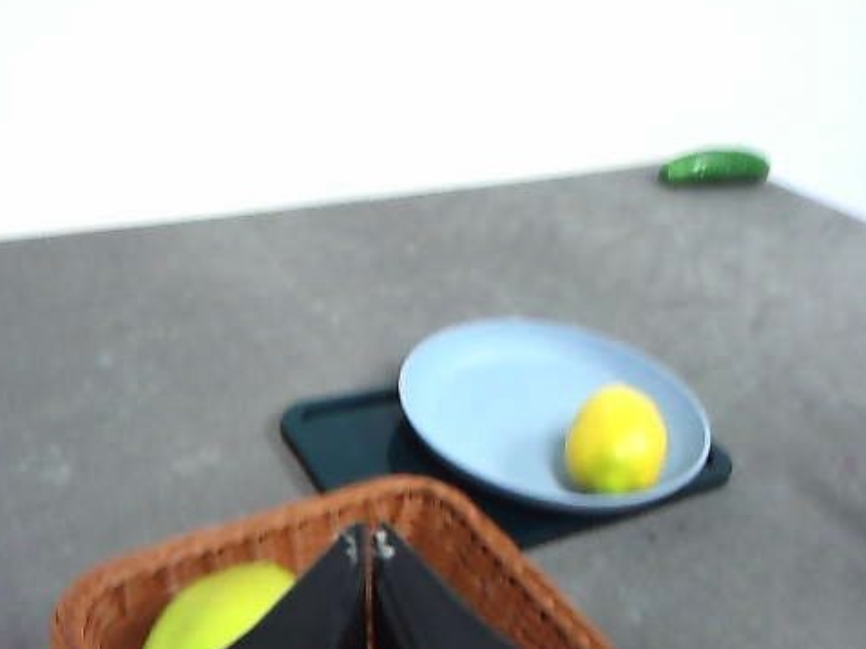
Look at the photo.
**Which direction, left or right as seen by the camera, moves the lemon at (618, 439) horizontally farther from the green apple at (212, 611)?**
Right

**Suppose the lemon gets bumped leftward in the photo. Does that move it toward the centre?**
Yes

**If a torch held at the camera lights two identical objects, which ends up lit more strongly, the green apple or the lemon?**
The green apple

**Would a stick that only spans the distance from the camera to the green apple be long enough to touch the lemon from the camera?**
No

